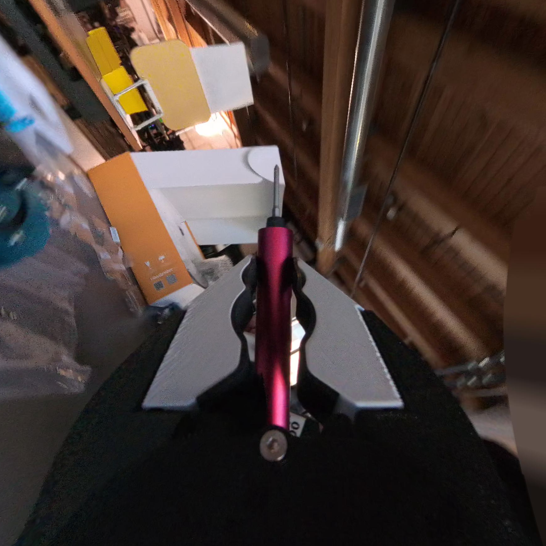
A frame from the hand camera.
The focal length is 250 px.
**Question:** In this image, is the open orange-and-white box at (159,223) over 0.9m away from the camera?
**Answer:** No

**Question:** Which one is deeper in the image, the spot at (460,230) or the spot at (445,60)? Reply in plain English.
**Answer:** Probably the spot at (460,230).

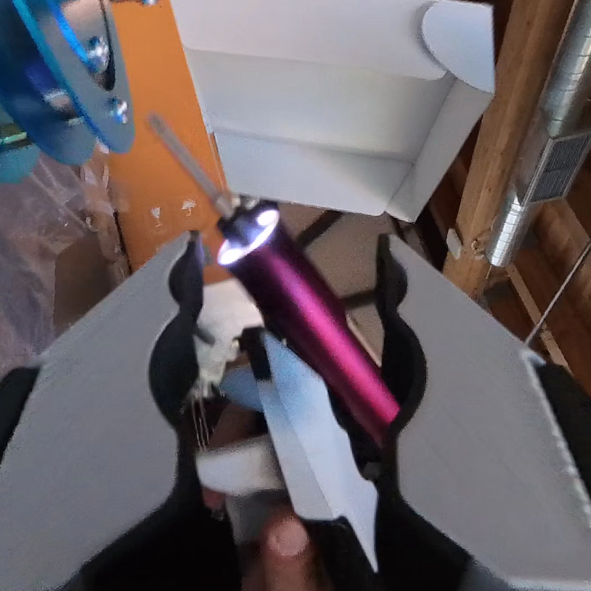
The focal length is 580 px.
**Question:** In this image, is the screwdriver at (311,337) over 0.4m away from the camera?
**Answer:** No

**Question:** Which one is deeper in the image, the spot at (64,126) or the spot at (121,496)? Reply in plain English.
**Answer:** Probably the spot at (64,126).

